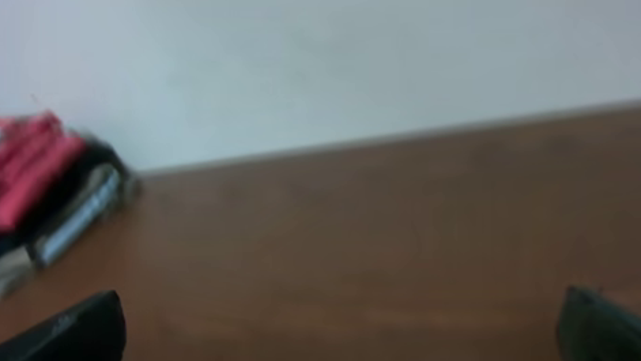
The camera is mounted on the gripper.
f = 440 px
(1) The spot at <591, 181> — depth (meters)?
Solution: 0.404 m.
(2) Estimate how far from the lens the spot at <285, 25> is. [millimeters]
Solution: Approximately 572 mm.
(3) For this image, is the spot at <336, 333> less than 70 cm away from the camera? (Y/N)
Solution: Y.
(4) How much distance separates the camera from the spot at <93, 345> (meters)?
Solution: It's 0.089 m away.
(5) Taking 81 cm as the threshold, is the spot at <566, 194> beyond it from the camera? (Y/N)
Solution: N.
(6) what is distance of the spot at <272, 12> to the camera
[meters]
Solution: Estimated at 0.568 m.
